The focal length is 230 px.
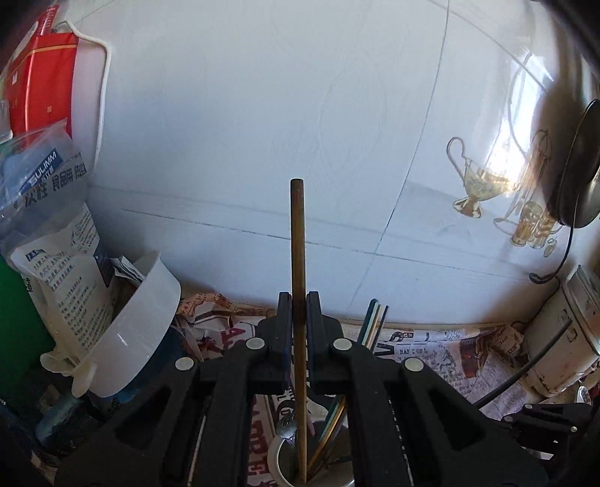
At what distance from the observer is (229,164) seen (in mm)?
209

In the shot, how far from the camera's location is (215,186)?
0.733 feet

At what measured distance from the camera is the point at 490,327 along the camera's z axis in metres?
0.339

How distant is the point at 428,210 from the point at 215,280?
0.929 feet

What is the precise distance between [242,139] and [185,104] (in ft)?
0.228

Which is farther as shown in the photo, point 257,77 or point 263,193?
point 263,193

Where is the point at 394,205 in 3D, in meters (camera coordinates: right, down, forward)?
(0.099, -0.038, 0.226)

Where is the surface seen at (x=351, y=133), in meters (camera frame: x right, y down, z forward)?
(0.045, -0.097, 0.188)

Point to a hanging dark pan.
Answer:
(578, 169)

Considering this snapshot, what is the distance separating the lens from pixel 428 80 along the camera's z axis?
0.148 meters

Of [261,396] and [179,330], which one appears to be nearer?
[179,330]

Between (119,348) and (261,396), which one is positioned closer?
(119,348)

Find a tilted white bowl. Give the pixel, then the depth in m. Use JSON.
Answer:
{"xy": [139, 330], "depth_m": 0.144}

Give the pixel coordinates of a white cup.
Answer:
(278, 459)

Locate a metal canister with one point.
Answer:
(563, 337)

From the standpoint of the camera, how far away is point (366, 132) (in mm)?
186

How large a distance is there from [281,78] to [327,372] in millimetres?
207

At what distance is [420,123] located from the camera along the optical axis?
17.5 centimetres

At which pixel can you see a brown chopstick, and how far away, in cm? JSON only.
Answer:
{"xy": [297, 240], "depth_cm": 12.3}

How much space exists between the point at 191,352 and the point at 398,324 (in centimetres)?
30.6

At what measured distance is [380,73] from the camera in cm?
15.2

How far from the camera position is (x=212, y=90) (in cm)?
16.6

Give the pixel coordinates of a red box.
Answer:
[38, 75]
